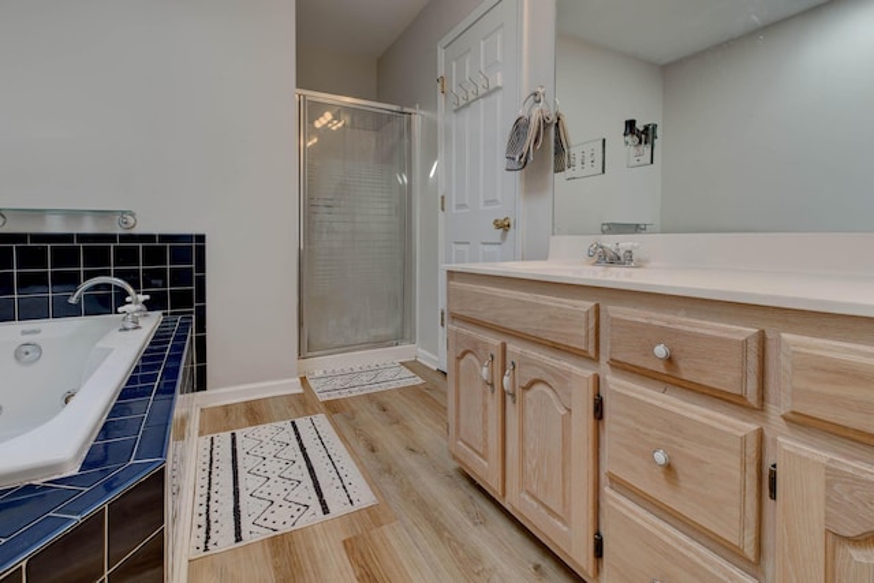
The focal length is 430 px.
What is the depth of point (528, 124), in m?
1.883
